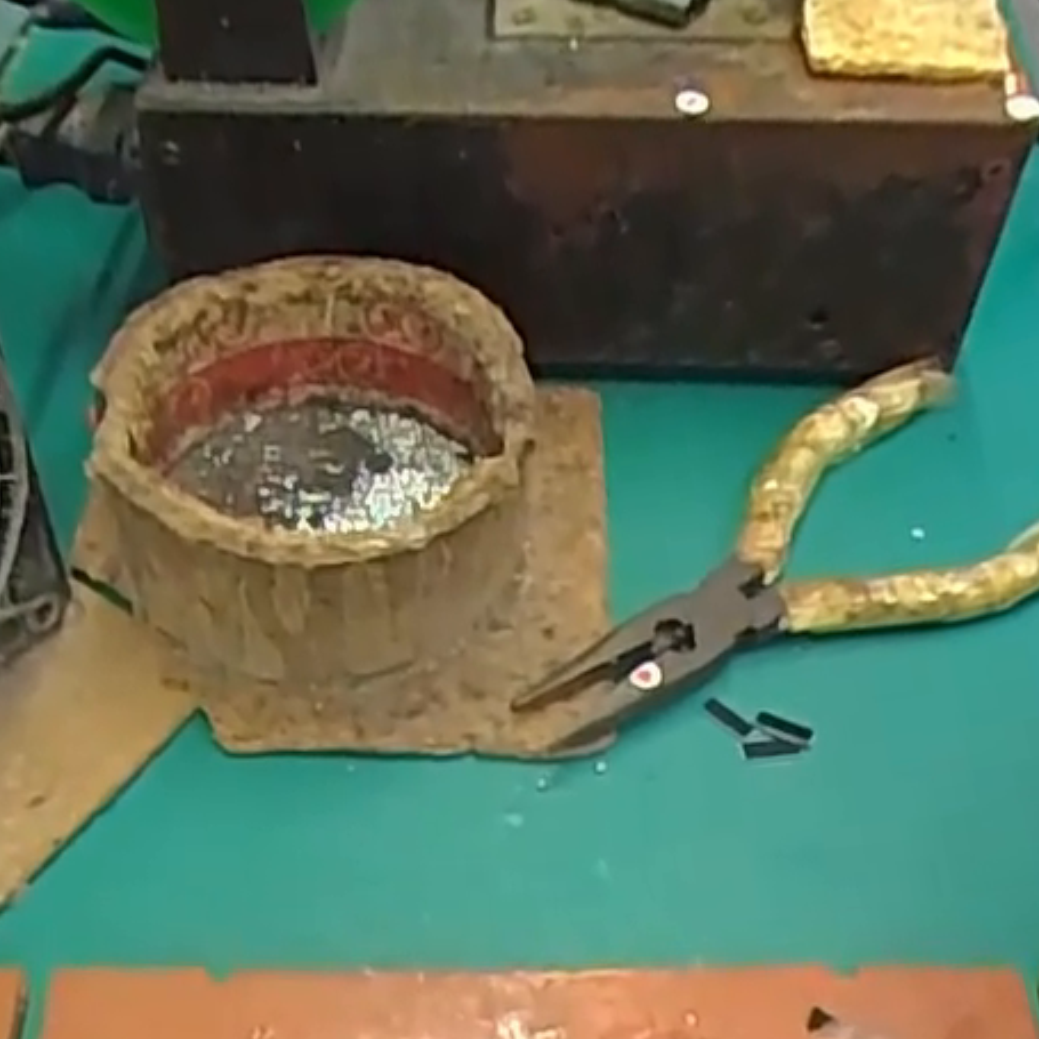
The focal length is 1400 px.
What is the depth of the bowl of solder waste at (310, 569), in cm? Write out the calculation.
Edge pixels: (89, 464), (527, 464)
Actual size: about 8.7 cm
Size in the image = 527 - 89 = 438 px
Distance = focal length * actual size / size in the image = 1400 * 8.7 / 438 = 27.8 cm
